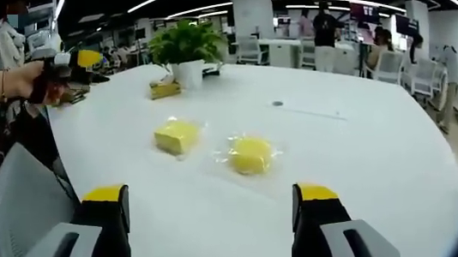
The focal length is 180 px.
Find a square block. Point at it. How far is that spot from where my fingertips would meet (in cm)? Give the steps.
Where the fingertips would meet: pixel (225, 181), depth: about 12.8 cm
Square block: pixel (176, 135), depth: about 40.0 cm
Ahead = object depth - fingertip depth = 40.0 - 12.8 = 27.2 cm
Right of the fingertips: about -8.8 cm
Down from the fingertips: about 0.8 cm
Straight-line distance = sqrt(ahead^2 + right^2 + down^2) = sqrt(27.2^2 + (-8.8)^2 + 0.8^2) = 28.6 cm
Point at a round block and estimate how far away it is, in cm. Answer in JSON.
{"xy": [250, 154], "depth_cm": 31.6}
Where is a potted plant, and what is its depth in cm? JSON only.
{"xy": [188, 50], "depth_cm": 77.2}
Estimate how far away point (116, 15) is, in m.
4.898
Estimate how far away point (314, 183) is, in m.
0.264
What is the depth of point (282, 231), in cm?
19.6
